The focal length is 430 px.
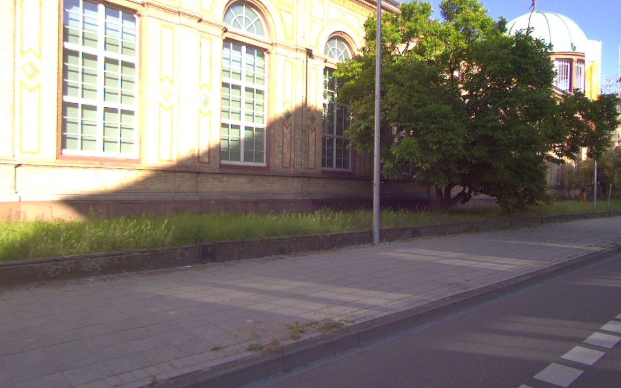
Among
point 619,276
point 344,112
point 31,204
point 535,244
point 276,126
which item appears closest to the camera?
point 619,276

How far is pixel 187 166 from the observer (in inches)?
528

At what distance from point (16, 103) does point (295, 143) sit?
9175 mm

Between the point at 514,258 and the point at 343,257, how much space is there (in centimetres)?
372

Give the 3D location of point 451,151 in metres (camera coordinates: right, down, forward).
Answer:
(4.19, -1.22, 13.14)

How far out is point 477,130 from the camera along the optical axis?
1710 centimetres

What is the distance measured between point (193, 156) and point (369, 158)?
9.05 metres

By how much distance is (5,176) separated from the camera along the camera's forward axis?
10.1m

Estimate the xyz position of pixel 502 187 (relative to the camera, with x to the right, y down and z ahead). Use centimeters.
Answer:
(738, -27, 1698)

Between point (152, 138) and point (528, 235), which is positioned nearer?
point (152, 138)

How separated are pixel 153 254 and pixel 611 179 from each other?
129ft

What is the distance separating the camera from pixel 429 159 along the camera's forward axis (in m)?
12.9

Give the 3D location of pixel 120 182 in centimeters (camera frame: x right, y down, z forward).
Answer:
(-536, -31, 1205)

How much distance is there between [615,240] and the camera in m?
13.2

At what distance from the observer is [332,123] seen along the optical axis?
1872cm

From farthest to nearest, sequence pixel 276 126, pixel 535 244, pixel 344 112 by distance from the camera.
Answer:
pixel 344 112 > pixel 276 126 > pixel 535 244

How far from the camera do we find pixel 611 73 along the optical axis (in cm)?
4364

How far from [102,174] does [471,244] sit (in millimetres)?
9877

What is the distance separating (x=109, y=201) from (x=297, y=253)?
612cm

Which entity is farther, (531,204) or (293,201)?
(531,204)

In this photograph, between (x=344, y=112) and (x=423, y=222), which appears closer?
(x=423, y=222)

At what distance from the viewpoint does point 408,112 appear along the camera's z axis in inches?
509

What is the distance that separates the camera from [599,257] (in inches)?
414
